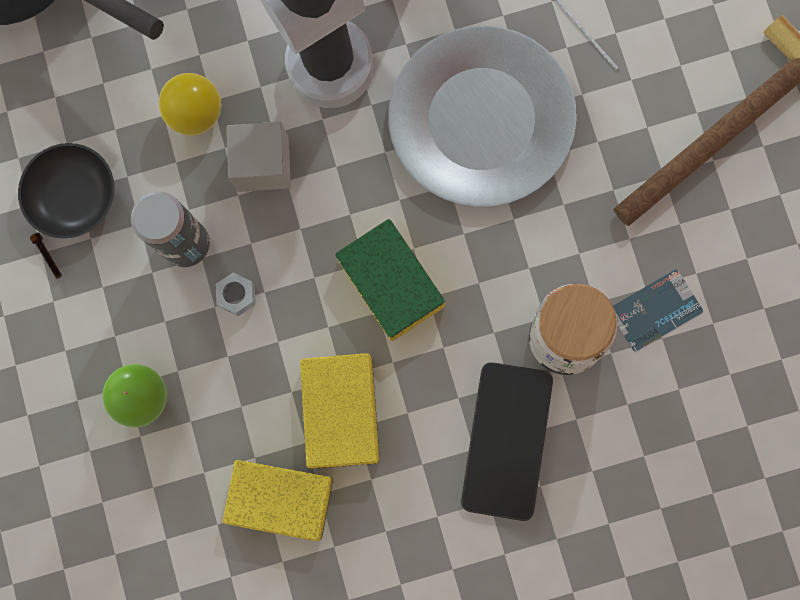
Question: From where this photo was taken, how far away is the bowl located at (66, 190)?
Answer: 1.34 meters

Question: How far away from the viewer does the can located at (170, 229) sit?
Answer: 1.20 meters

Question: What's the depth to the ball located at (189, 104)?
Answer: 1.29 meters

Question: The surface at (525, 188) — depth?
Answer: 1.31 meters

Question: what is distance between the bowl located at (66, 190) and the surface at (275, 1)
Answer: 0.36 meters

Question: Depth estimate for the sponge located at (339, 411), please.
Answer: 1.26 meters

